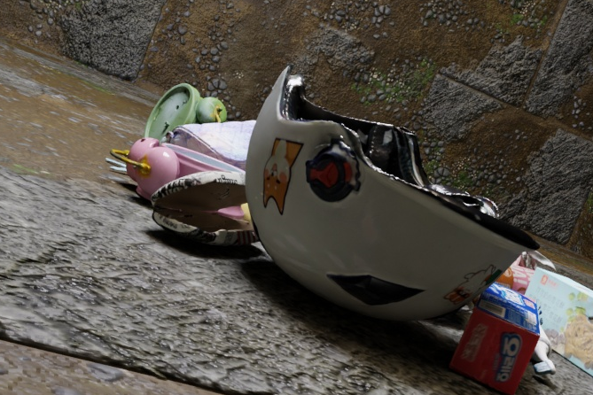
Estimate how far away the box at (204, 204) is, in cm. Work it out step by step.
Edge pixels: (151, 213), (249, 213)
Real span ≈ 9.0 cm
Apparent span = 249 - 151 = 98 px
Focal length ≈ 810 px
Distance = focal length · real span / apparent span = 810 · 9.0 / 98 = 74.4 cm
